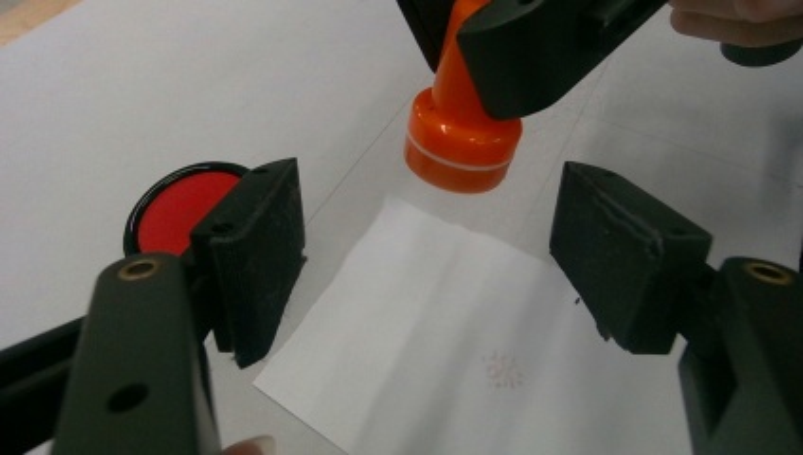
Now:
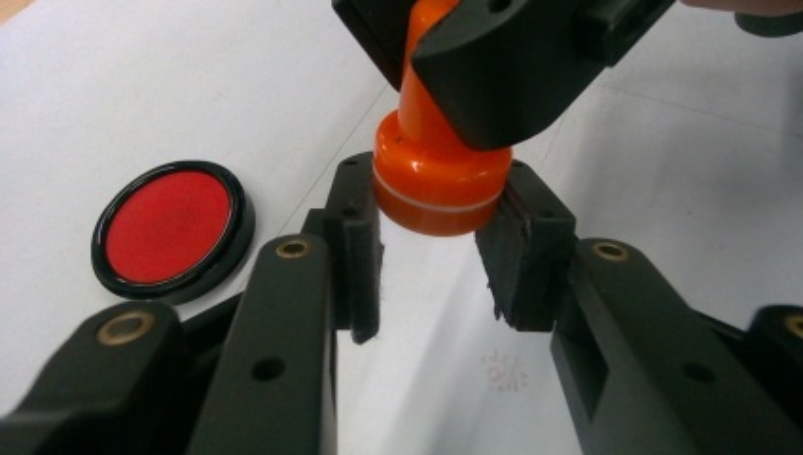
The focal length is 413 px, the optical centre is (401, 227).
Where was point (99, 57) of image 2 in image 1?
[133, 61]
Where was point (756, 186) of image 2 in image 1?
[732, 217]
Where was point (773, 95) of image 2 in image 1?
[750, 138]
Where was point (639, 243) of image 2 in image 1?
hidden
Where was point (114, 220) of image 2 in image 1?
[146, 213]
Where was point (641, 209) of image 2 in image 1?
hidden
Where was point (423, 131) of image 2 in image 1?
moved
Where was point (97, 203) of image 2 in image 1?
[127, 196]
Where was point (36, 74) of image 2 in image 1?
[73, 73]
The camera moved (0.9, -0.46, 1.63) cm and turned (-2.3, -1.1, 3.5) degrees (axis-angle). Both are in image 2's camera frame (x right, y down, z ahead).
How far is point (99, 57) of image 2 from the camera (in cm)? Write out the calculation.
Match in image 1: (133, 61)
Lens distortion: small
Corrected for the turn = (133, 61) rotated by (2.3, 1.1, -3.5) degrees = (130, 60)
Parallax in x = 130 - 99 = 31 px
Pixels from centre = 130 - 401 = -271 px
Depth = (focal length * move right - pixels from centre * move ahead) / parallax = (413 * 0.9 - (-271) * 1.63) / 31 = (371.7 - (-441.73)) / 31 = 813.43 / 31 = 26.2 cm
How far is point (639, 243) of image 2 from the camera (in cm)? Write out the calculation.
Match in image 1: hidden, so can't triangulate
Depth by eye ≈ 16.4 cm
